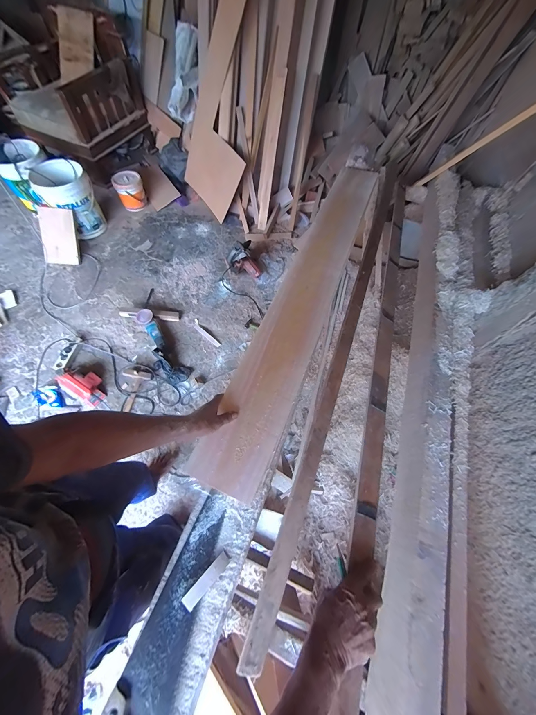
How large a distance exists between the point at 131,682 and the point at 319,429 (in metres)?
0.59

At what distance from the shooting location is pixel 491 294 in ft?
2.99

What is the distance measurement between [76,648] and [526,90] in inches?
100.35

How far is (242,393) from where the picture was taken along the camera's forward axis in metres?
0.68

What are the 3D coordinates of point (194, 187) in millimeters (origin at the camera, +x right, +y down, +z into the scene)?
(-581, -1348, 2108)

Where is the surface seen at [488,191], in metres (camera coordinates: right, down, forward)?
(1.025, -0.772, 1.234)

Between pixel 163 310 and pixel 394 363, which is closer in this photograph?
pixel 394 363

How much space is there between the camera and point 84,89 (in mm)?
1643

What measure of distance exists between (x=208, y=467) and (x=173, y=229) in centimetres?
188.5

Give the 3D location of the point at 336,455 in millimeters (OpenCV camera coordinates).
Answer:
(298, 427, 1155)

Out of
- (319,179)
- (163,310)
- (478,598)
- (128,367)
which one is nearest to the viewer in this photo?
(478,598)

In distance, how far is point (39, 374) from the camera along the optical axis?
1.41 meters

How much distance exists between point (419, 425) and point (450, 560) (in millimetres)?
298

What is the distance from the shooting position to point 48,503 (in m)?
0.38

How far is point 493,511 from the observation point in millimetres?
709

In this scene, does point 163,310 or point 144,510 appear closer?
point 144,510

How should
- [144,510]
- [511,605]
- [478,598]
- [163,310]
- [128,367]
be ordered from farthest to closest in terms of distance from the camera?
1. [163,310]
2. [128,367]
3. [144,510]
4. [478,598]
5. [511,605]

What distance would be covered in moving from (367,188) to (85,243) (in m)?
1.83

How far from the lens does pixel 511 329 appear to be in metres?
0.83

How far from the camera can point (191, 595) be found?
0.49 meters

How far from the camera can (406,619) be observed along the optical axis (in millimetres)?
501

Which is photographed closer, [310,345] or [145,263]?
[310,345]

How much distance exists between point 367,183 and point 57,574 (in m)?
1.48
